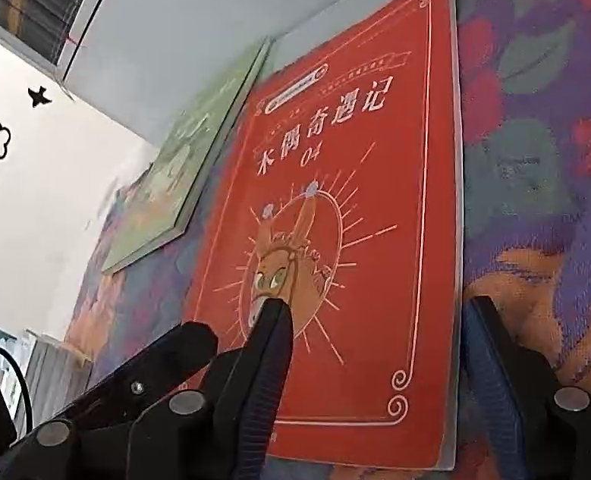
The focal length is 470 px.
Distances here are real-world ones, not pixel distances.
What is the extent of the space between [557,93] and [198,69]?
0.47m

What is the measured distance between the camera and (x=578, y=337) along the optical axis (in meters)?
0.09

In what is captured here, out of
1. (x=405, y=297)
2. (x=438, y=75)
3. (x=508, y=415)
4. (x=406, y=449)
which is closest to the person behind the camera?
(x=508, y=415)

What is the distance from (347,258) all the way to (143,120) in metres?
0.59

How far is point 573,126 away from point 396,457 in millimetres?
102

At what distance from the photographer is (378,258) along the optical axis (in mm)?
150

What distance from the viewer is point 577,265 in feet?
0.31

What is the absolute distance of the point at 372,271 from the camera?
0.15 m

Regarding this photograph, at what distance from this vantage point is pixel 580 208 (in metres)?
0.10

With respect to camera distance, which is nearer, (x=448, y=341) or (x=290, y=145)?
(x=448, y=341)

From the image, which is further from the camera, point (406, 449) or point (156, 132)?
point (156, 132)

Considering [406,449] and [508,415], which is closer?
[508,415]

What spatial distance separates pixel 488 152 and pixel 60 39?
60.0 cm

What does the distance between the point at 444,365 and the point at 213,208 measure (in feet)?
0.67

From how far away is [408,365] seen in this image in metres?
0.12

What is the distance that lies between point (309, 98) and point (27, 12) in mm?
488

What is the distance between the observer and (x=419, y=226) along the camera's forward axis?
141 millimetres

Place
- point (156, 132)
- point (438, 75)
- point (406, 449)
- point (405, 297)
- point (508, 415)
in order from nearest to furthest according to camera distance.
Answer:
point (508, 415) < point (406, 449) < point (405, 297) < point (438, 75) < point (156, 132)

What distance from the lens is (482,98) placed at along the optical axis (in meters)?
0.14

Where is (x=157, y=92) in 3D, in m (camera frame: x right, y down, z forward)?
(-0.190, -0.191, 0.588)

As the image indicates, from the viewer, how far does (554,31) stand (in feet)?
0.42

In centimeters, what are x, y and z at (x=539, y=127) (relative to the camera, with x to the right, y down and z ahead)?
(7.0, -3.2, 11.9)

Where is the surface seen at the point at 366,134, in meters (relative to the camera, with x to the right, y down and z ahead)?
(0.029, -0.043, 0.187)
